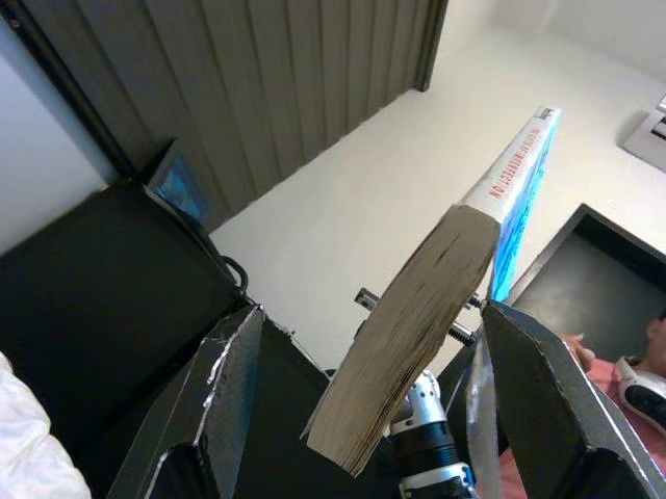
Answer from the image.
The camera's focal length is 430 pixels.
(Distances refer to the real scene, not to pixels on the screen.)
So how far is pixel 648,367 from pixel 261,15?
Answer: 1140 millimetres
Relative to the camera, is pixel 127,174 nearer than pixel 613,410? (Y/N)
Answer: N
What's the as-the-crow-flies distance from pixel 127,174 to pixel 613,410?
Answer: 1107 millimetres
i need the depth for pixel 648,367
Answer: 832 millimetres
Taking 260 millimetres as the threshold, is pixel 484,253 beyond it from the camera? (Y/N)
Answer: N
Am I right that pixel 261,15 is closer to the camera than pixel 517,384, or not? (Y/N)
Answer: N
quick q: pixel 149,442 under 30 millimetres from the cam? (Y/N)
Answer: N
